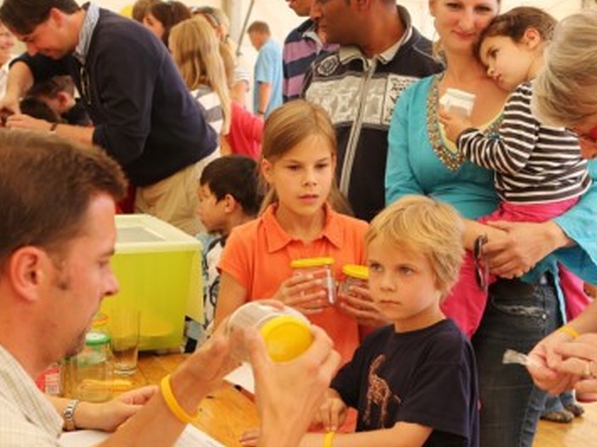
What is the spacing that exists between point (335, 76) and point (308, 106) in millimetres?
350

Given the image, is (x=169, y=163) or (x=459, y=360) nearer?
(x=459, y=360)

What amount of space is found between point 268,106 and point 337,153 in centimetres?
510

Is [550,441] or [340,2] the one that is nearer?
[340,2]

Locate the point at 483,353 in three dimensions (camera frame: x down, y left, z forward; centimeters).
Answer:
(34, -49, 243)

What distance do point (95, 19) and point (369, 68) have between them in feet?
4.53

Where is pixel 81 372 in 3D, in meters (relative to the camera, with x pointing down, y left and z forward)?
(0.40, 0.58, 2.49)

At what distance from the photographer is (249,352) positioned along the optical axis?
137cm

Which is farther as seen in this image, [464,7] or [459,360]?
[464,7]

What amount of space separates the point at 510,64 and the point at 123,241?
4.49ft

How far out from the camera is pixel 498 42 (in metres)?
2.45

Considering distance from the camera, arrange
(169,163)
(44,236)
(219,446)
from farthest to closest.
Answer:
(169,163) → (219,446) → (44,236)

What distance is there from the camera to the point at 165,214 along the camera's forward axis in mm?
4062

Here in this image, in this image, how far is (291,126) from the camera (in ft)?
8.46

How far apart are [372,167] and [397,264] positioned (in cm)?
75

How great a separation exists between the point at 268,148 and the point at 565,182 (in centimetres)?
83

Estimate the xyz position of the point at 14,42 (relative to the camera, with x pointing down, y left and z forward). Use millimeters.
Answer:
(-1081, 1702, 5617)

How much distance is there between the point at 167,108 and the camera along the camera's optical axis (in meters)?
3.90

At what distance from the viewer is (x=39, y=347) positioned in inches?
46.1

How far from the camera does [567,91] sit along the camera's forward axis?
1.53m

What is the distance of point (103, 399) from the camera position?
7.81 ft

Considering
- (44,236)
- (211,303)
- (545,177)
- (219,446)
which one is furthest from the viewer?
(211,303)

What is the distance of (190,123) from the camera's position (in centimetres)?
400
